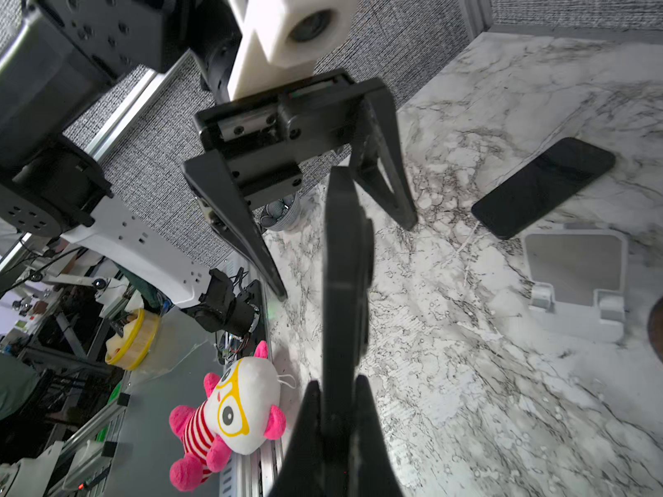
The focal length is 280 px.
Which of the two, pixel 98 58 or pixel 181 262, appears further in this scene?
pixel 181 262

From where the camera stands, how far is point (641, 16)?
40.2cm

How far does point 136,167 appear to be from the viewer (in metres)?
0.65

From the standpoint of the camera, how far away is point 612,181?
31.9 centimetres

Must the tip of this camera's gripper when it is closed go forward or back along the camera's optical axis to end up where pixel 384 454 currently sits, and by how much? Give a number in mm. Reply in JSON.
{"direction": "back", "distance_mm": 30}

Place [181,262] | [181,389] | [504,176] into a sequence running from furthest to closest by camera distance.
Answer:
[181,389]
[181,262]
[504,176]

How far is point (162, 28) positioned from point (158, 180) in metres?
0.61

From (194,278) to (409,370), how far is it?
13.85 inches

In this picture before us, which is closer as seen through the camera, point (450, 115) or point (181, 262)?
point (181, 262)

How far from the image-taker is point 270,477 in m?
0.39

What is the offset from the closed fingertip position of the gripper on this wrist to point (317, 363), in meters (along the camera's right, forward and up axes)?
(-0.020, 0.342, -0.118)

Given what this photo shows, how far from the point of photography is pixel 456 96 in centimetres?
55.7

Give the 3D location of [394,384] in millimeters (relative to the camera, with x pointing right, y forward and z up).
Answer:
(78, 353, -157)

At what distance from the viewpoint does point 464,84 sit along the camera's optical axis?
559 millimetres

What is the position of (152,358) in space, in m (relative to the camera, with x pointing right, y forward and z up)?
(-0.505, 0.786, -0.290)

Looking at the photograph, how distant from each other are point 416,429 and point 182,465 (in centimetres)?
33.1

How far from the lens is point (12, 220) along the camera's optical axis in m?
0.30

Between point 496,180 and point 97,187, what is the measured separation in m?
0.54

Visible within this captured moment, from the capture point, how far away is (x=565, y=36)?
466 mm

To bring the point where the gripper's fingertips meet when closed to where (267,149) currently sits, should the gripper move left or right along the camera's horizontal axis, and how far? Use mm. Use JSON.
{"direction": "left", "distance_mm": 37}

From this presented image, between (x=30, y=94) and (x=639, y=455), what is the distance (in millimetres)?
533

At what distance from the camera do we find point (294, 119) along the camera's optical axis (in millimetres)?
151

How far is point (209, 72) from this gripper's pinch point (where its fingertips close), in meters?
0.20

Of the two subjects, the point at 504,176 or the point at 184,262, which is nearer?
the point at 504,176

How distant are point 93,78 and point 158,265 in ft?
0.87

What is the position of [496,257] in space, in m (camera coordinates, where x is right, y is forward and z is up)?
(0.206, 0.354, -0.010)

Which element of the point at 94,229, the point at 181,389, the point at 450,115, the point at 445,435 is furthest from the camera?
the point at 181,389
